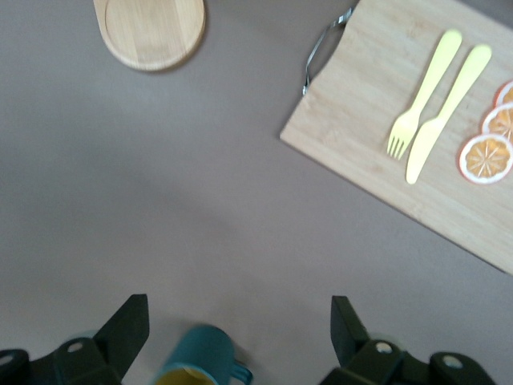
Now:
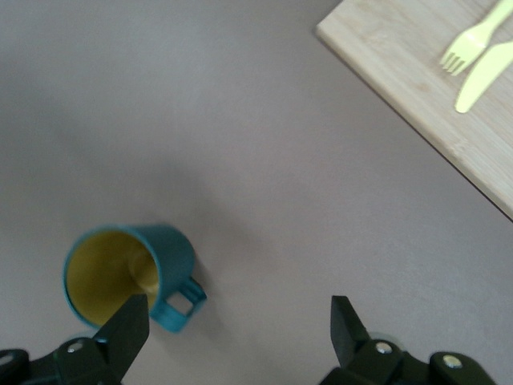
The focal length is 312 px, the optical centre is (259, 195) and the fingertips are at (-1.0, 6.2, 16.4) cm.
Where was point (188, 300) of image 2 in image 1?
[241, 381]
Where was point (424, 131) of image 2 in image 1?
[387, 203]
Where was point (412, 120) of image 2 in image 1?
[375, 196]
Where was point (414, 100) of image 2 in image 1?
[373, 181]
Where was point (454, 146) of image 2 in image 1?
[413, 210]
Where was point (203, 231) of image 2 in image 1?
[233, 321]
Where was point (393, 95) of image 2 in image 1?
[355, 181]
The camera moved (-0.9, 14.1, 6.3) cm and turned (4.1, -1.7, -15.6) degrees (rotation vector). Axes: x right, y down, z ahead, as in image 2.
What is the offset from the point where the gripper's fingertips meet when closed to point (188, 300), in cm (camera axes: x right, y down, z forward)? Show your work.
Match in image 1: (241, 381)
Lens distortion: small
Without the rotation = (241, 381) rotated by (-4.1, 1.7, 15.6) degrees = (195, 400)
Shift in y = 400 - 300 = 100 px
Pixels from centre = 400 - 195 = 205 px
Depth = (focal length * move down - pixels from centre * move ahead) / shift = (312 * 14.1 - 205 * 6.3) / 100 = (4399.2 - 1291.5) / 100 = 3107.7 / 100 = 31.1 cm
Right of the camera = (x - centre x) * depth / focal length = (188 - 259) * 31.1 / 312 = -7.1 cm
Down from the camera = (y - centre y) * depth / focal length = (300 - 195) * 31.1 / 312 = 10.5 cm
From the fingertips = (right, down, depth) - fingertips = (-7.1, 10.5, 31.1) - (-1.0, 6.2, 16.4) = (-6.1, 4.3, 14.7) cm
Between the fingers? no
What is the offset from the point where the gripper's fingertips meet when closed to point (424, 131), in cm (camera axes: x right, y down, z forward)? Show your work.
Match in image 1: (387, 203)
Lens distortion: small
Without the rotation = (387, 203) rotated by (-4.1, 1.7, 15.6) degrees = (389, 262)
Shift in y = 262 - 131 = 131 px
Pixels from centre = 262 - 195 = 67 px
Depth = (focal length * move down - pixels from centre * move ahead) / shift = (312 * 14.1 - 67 * 6.3) / 131 = (4399.2 - 422.1) / 131 = 3977.1 / 131 = 30.4 cm
Right of the camera ≈ 16.3 cm
Down from the camera ≈ -6.3 cm
From the fingertips = (right, down, depth) - fingertips = (16.3, -6.3, 30.4) - (-1.0, 6.2, 16.4) = (17.3, -12.5, 14.0) cm
Between the fingers? no
